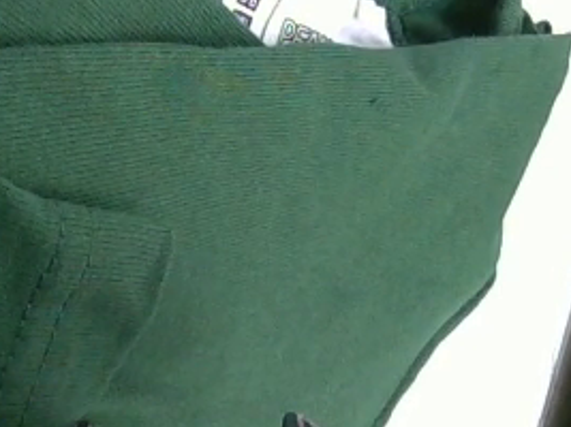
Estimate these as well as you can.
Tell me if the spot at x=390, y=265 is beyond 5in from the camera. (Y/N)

Y

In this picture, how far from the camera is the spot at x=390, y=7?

roughly 20.8cm

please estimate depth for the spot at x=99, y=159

roughly 13.3cm

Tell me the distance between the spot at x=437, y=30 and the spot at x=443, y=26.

roughly 0.4cm

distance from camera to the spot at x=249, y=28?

roughly 16.6cm

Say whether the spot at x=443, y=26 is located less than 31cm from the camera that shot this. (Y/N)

Y

